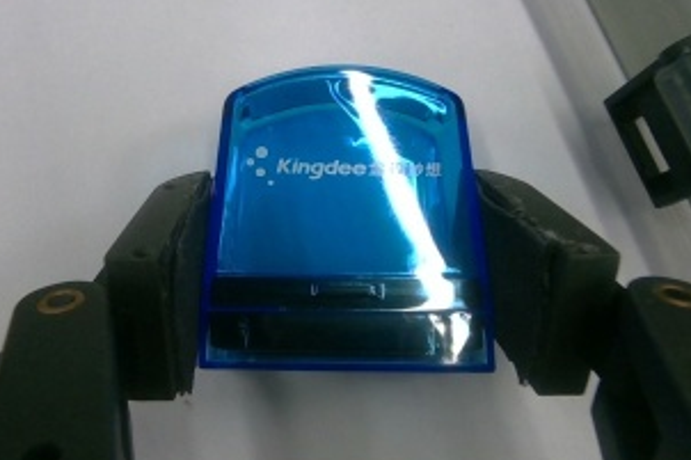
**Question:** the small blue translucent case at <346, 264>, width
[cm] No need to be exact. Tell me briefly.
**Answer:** To grasp the small blue translucent case at <346, 264>, the gripper must open about 5 cm.

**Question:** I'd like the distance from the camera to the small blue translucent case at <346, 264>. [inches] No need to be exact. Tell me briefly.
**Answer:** The distance from the camera to the small blue translucent case at <346, 264> is 3 in.

